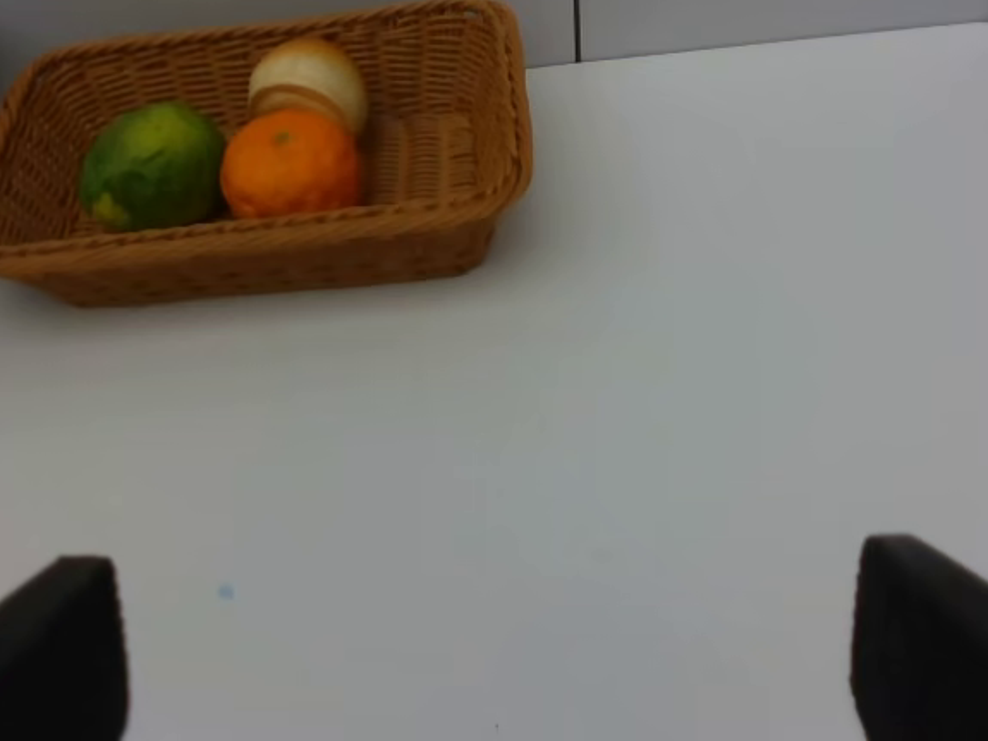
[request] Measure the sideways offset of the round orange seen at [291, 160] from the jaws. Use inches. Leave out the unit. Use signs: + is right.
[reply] -3.3
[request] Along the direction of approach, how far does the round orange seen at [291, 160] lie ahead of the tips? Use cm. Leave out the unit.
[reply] 42.6
